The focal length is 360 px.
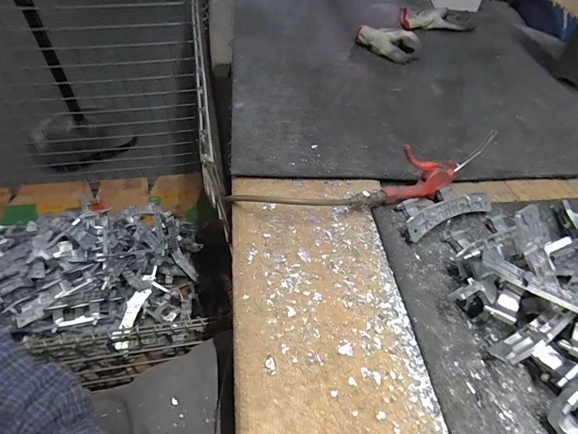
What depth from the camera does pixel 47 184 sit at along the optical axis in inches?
54.53

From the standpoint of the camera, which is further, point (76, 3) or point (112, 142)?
point (112, 142)

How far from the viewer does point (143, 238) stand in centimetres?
107.3

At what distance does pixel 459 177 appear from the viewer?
1.892 ft

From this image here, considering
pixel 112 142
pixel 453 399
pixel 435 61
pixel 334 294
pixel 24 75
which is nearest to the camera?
pixel 453 399

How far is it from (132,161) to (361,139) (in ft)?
3.44

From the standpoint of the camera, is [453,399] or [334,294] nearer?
[453,399]

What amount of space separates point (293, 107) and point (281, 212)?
0.26 meters

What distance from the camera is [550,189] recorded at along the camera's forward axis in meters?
0.59

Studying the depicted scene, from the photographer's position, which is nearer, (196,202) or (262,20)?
(262,20)

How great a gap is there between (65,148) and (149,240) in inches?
22.16

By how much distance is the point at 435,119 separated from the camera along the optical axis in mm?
676

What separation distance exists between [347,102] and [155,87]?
0.74m

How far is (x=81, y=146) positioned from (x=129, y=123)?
0.740ft

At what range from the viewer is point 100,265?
870 mm

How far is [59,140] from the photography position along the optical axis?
1.28m

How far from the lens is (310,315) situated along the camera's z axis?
0.41 metres

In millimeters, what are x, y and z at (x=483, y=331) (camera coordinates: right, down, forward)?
(228, 134, 416)

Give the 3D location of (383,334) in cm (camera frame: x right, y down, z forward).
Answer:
(10.6, 13.1, 39.7)

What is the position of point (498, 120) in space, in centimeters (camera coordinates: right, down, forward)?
(40.4, -18.7, 68.7)

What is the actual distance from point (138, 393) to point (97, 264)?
0.54 metres

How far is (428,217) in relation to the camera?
48.3 cm

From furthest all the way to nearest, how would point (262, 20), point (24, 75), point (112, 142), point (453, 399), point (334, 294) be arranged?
point (112, 142)
point (24, 75)
point (262, 20)
point (334, 294)
point (453, 399)
